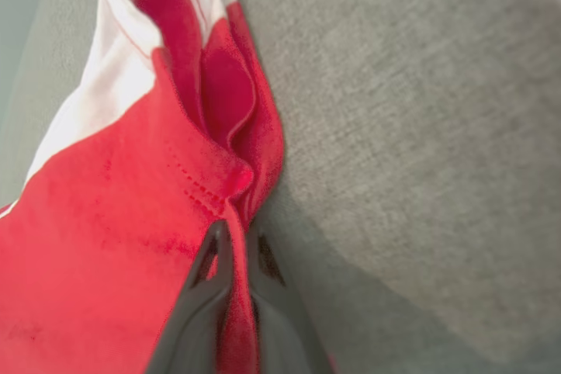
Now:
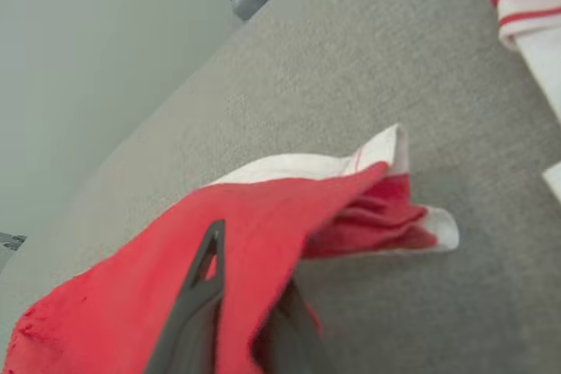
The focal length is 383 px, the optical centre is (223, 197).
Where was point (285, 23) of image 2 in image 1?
out of view
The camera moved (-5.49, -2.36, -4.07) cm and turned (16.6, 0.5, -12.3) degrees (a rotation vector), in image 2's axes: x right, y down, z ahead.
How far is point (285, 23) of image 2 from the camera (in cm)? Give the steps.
Match in image 1: out of view, so can't triangulate
Depth ≈ 22.3 cm
